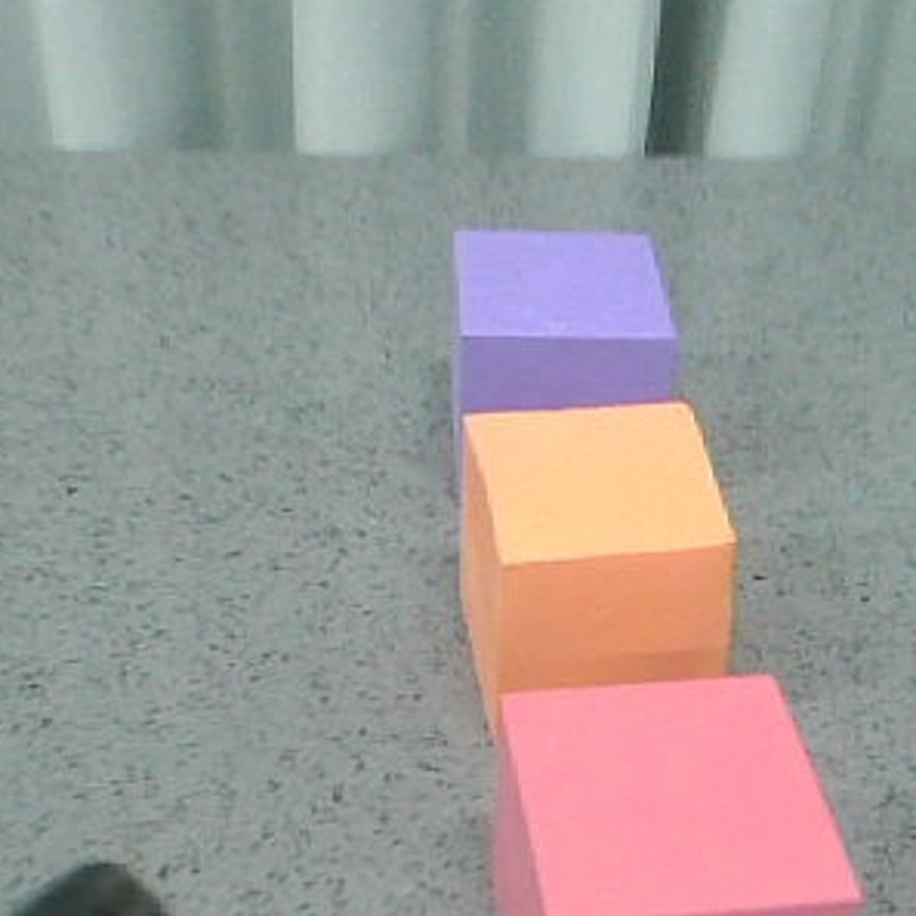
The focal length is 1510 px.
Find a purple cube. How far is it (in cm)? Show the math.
Position in the image: (559, 313)
Edges: (454, 348), (676, 348)
Span in pixels = 676 - 454 = 222 px
True span ≈ 6.2 cm
Distance = focal length * true span / span in pixels = 1510 * 6.2 / 222 = 42.2 cm
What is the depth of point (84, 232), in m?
0.56
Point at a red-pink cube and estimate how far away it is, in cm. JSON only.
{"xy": [676, 889], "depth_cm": 27.7}
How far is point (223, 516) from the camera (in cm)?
44.5
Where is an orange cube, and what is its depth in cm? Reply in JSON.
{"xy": [593, 513], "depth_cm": 35.7}
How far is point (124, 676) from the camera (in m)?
0.39
